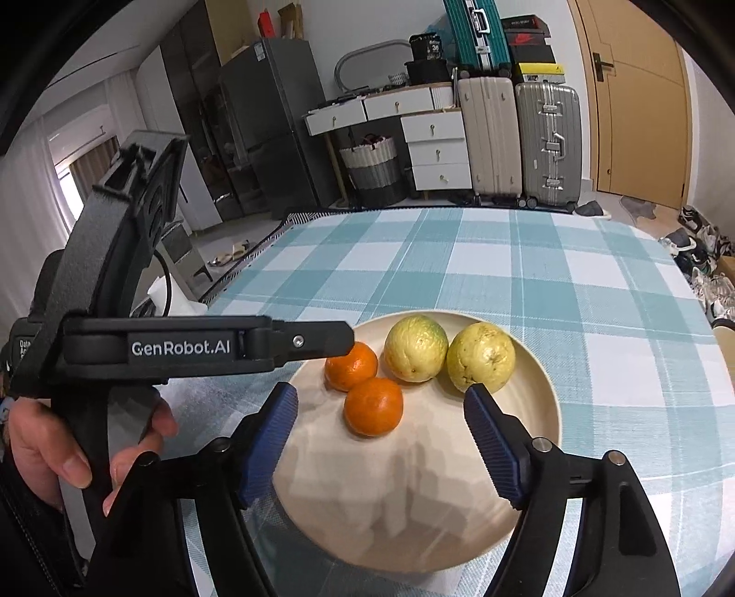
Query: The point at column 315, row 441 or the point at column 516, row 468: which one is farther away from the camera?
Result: the point at column 315, row 441
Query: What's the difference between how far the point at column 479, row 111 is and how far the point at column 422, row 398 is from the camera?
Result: 997 millimeters
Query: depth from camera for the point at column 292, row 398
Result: 114 millimeters
